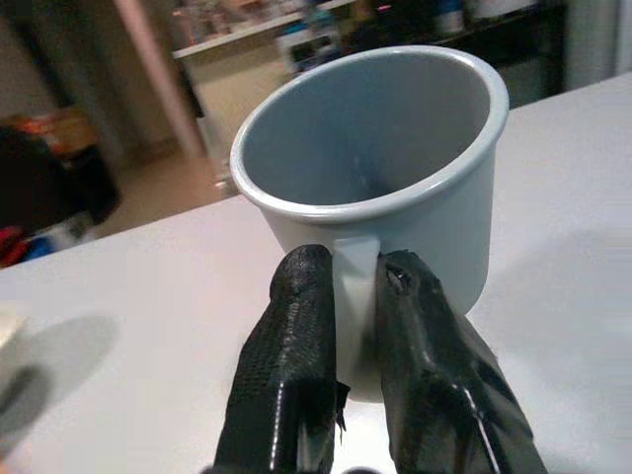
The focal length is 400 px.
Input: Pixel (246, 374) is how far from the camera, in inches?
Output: 2.5 in
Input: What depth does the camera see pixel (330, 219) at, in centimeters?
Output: 9.0 cm
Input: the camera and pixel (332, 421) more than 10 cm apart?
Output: No
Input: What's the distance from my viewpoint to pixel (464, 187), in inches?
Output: 3.7 in
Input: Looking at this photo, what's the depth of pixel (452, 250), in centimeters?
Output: 10.9 cm
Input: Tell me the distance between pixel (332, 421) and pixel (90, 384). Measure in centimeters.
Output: 37.1 cm
